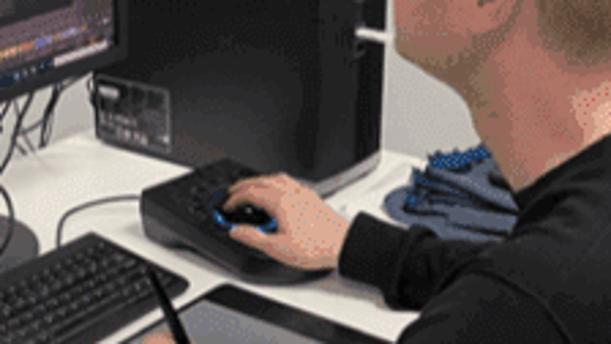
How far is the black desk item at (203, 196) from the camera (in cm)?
137.5
